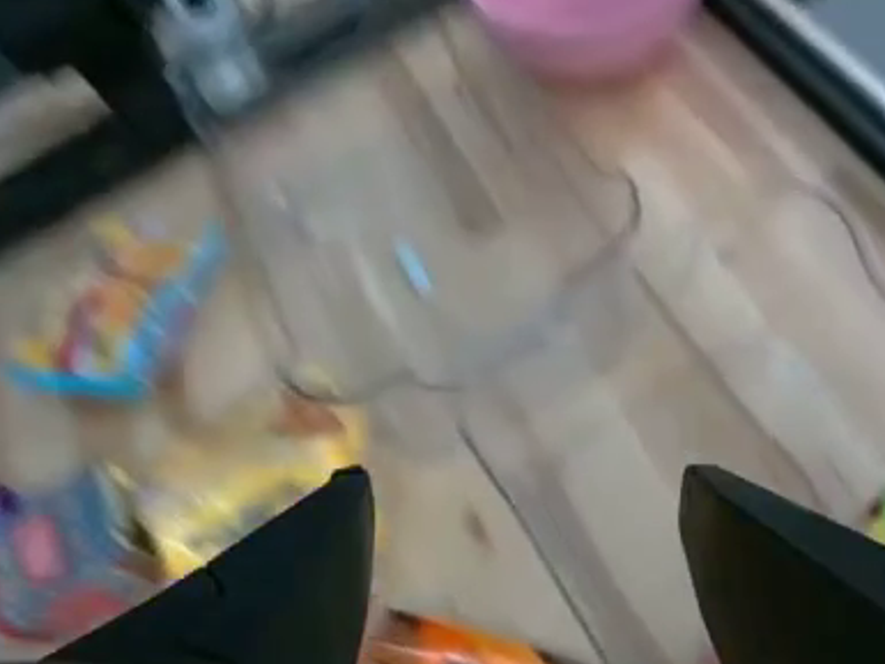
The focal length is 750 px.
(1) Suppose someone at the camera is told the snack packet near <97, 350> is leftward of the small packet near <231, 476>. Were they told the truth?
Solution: yes
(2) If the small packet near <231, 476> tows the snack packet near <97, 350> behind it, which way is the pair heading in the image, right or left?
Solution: right
